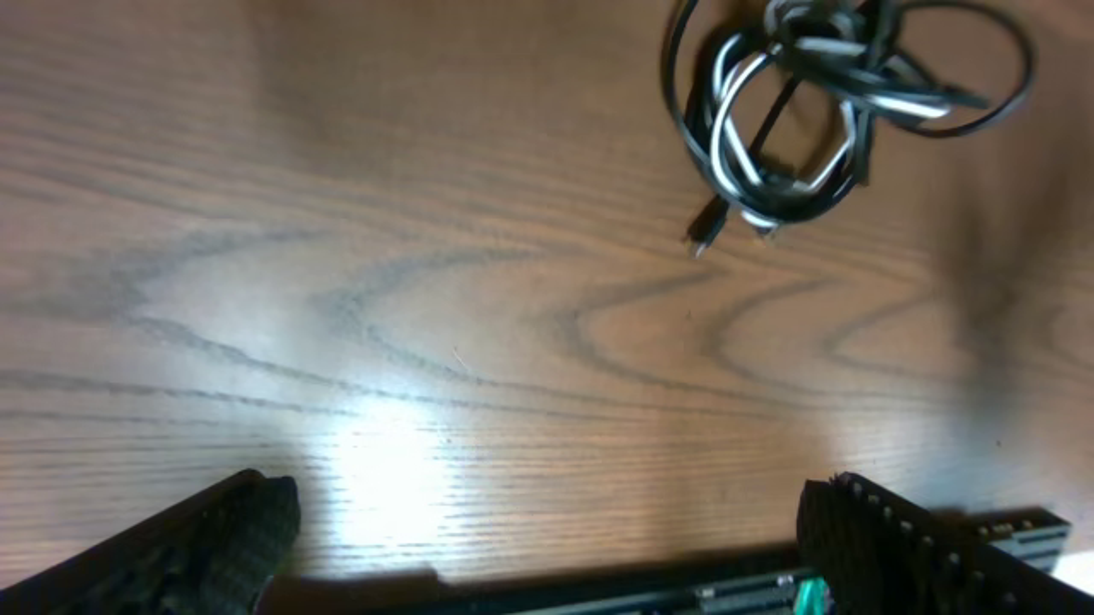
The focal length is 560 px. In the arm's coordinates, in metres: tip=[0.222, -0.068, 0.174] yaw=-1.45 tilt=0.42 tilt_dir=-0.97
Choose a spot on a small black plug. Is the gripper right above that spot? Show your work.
Small black plug: at (705, 229)
Where the gripper would land: (402, 280)
Error right in the picture ≈ 0.167 m
Error up in the picture ≈ 0.019 m
Picture right, in the arm's axes = (cos(yaw), sin(yaw)) = (cos(-1.45), sin(-1.45)) = (0.121, -0.993)
Picture up, in the arm's axes = (-sin(yaw), cos(yaw)) = (0.993, 0.121)
Move = error right × picture right + error up × picture up = 0.167 × (0.121, -0.993) + 0.019 × (0.993, 0.121) = (0.039, -0.164) m
New position = tip + move = (0.222, -0.068) + (0.039, -0.164) = (0.261, -0.232) m
Distance to move = √(0.039² + (-0.164)²) = 0.169 m
Lined up (within 0.02 m)? 0.169 ≥ 0.02, so no
